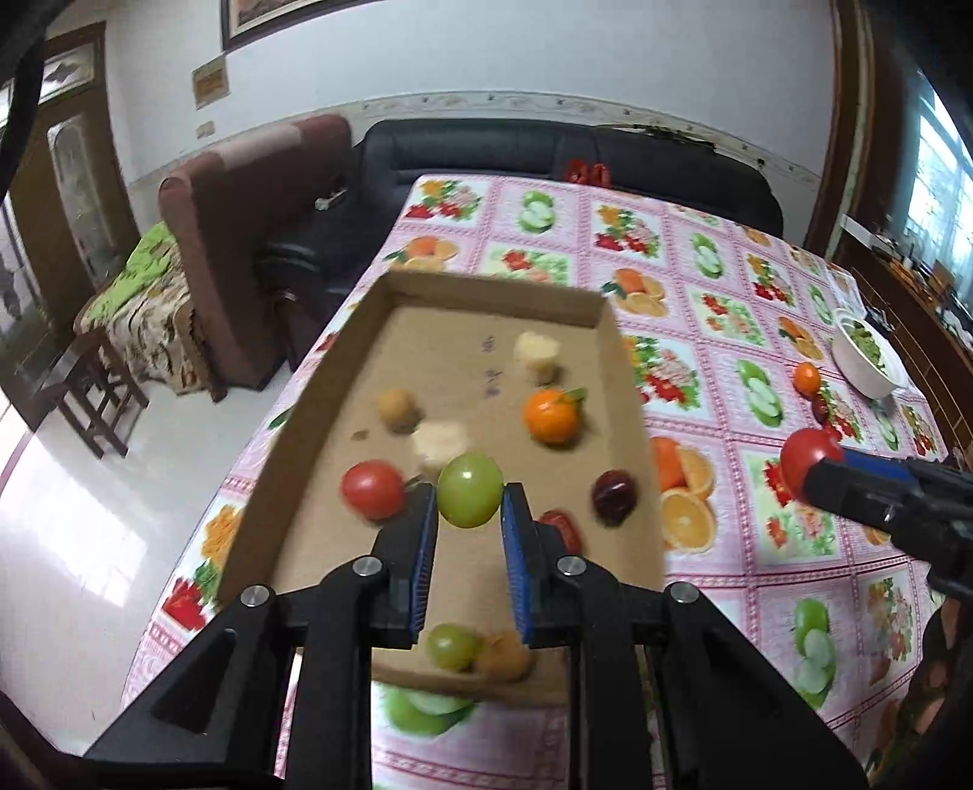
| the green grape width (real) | 21 millimetres |
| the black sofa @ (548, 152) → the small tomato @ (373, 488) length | 1449 millimetres |
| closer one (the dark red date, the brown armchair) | the dark red date |
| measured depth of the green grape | 113 millimetres |
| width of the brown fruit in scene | 26 millimetres |
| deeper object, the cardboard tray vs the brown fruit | the cardboard tray |
